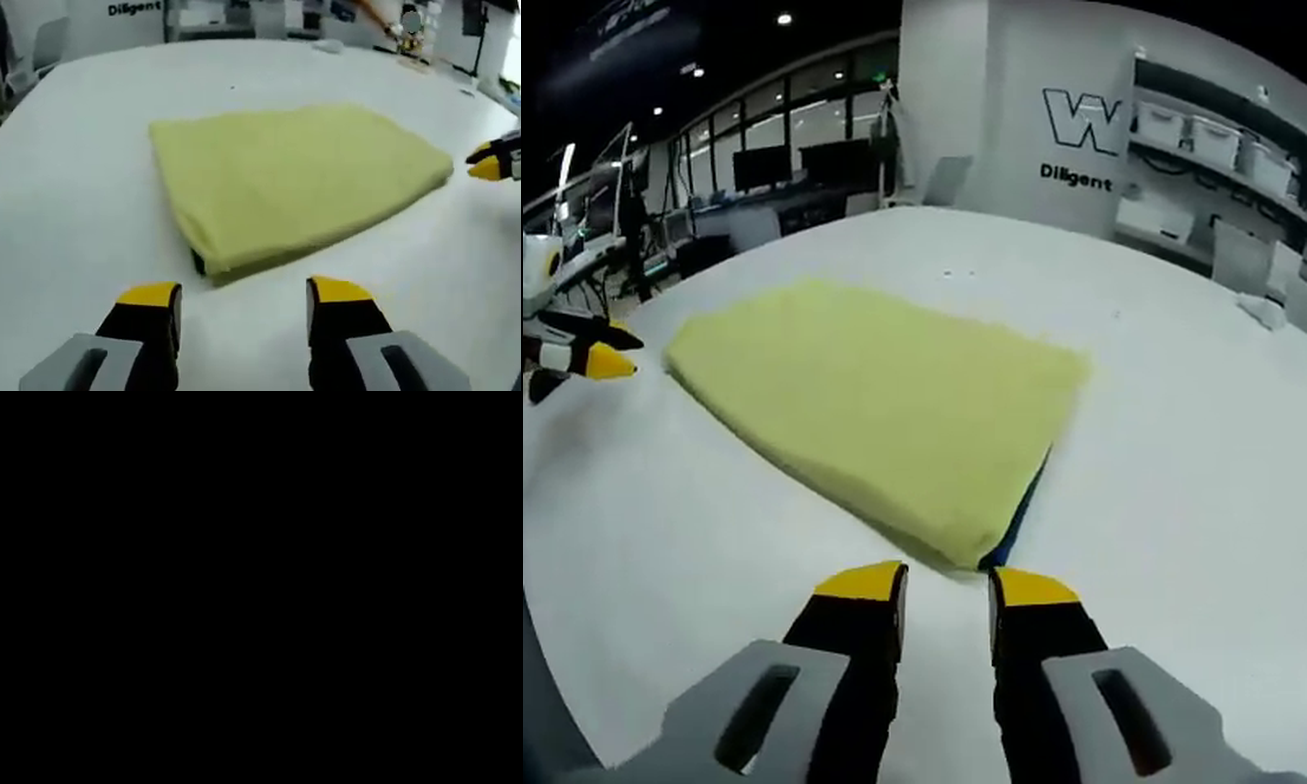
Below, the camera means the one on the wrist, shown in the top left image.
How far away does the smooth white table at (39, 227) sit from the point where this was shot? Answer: 6.4in.
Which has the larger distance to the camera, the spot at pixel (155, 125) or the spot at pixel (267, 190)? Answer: The spot at pixel (155, 125).
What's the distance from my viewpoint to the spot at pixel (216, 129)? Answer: 11.7in.
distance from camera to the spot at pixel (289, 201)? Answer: 8.5in.
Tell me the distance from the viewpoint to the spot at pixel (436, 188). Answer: 10.5in.
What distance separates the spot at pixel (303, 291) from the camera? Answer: 6.4in.
